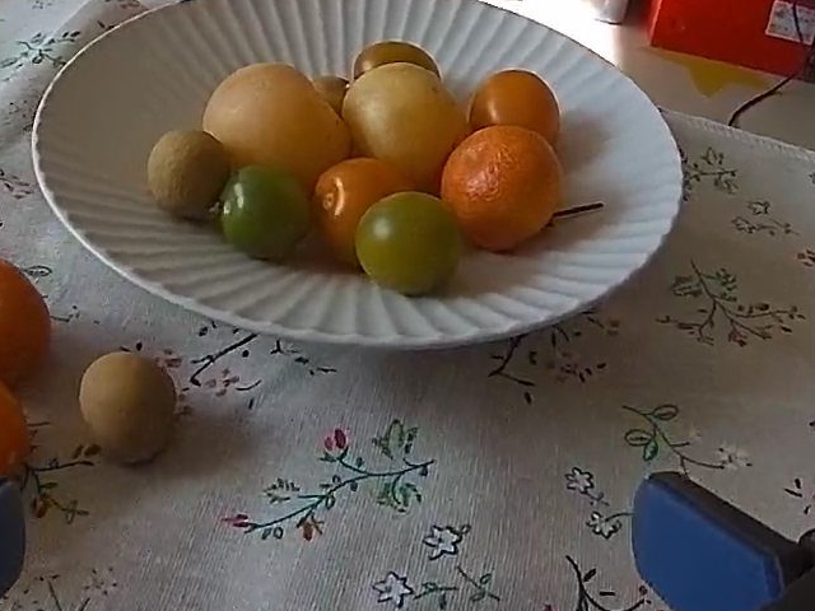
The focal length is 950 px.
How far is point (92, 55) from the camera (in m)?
0.323
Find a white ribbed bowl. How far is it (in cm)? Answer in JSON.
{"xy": [140, 84], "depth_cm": 32.7}
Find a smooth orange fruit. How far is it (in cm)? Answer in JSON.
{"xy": [501, 182], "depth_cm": 27.0}
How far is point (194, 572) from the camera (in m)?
0.215
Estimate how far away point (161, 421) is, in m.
0.235
